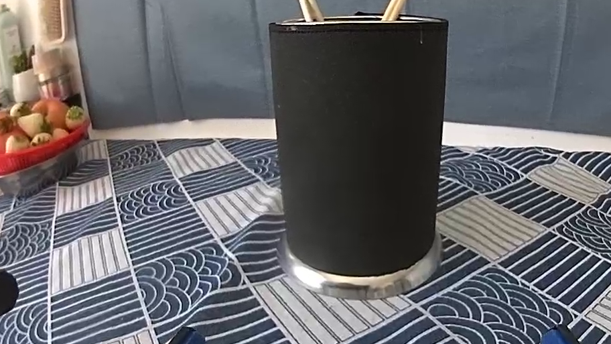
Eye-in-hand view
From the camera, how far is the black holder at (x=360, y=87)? About 19.7 cm
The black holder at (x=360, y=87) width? About 9.5 cm
